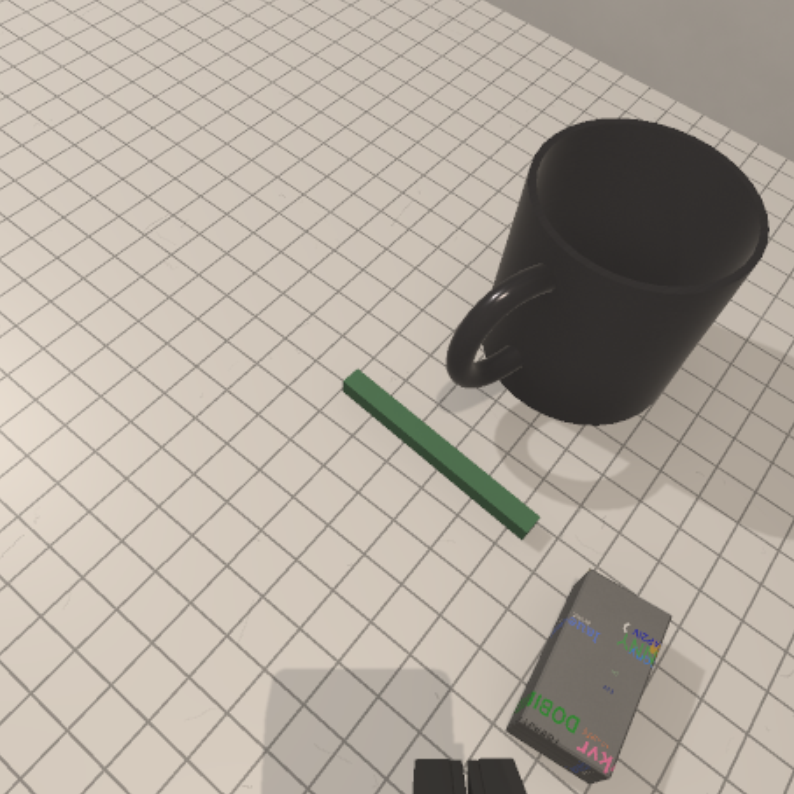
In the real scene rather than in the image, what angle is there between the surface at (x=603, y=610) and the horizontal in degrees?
approximately 0°
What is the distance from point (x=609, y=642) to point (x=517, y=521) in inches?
approximately 2.1 in
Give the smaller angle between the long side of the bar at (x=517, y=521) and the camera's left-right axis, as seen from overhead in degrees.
approximately 42°
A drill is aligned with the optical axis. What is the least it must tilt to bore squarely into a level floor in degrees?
approximately 32°
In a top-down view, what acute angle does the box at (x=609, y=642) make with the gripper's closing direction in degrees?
approximately 59°
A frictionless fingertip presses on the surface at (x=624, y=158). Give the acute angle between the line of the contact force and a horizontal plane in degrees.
approximately 0°
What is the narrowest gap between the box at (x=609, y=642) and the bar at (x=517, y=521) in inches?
approximately 0.9 in
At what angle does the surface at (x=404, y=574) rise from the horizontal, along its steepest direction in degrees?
approximately 0°
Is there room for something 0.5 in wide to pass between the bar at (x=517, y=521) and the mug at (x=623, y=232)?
yes
